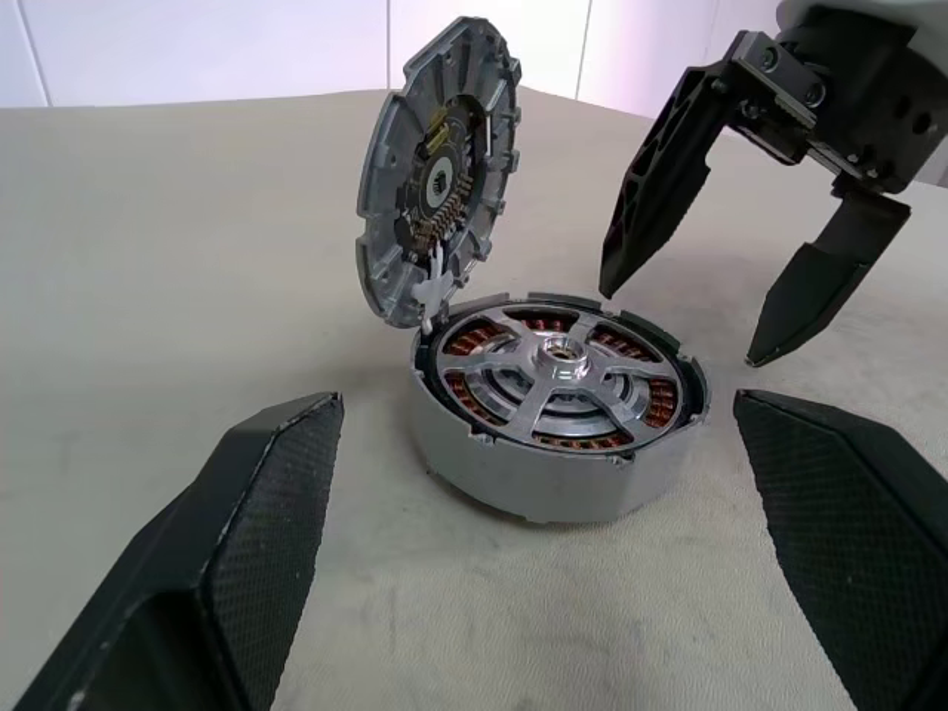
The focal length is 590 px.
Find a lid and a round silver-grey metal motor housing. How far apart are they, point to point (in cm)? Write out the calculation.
Lid: pixel (442, 156), depth ≈ 15.1 cm
Round silver-grey metal motor housing: pixel (557, 408), depth ≈ 15.7 cm
Difference in the image plane ≈ 7.2 cm
Depth difference = 15.7 − 15.1 = 0.6 cm
Straight-line distance = √(difference in the image plane² + depth difference²) = √(7.2² + 0.6²) = 7.2 cm
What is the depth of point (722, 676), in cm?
11.7
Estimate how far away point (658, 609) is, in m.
0.130
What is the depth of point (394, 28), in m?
0.719
